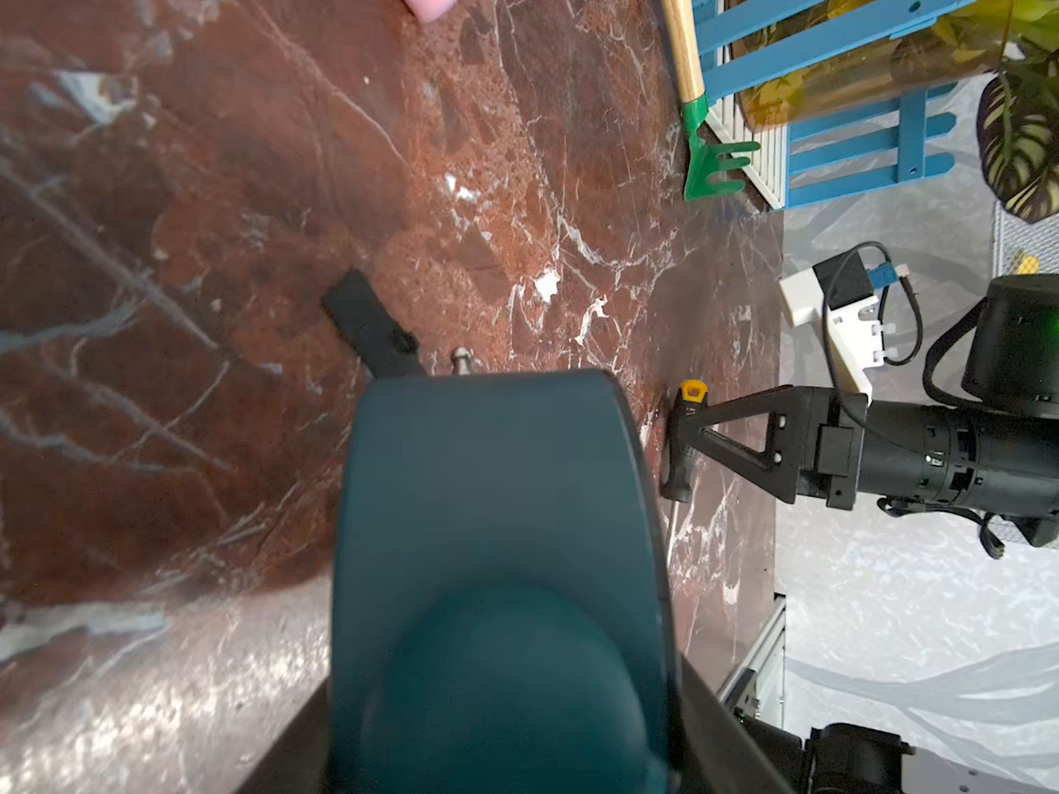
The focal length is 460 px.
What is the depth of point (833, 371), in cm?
28.8
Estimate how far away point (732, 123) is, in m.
0.404
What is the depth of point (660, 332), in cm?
34.3
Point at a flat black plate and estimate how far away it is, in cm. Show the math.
Position in the image: (370, 332)
Edge pixels: (353, 349), (393, 318)
Size in pixels = √((393 - 353)² + (349 - 318)²) = 51 px
Physical size ≈ 1.8 cm
Depth = focal length × physical size / size in pixels = 460 × 1.8 / 51 = 16.2 cm
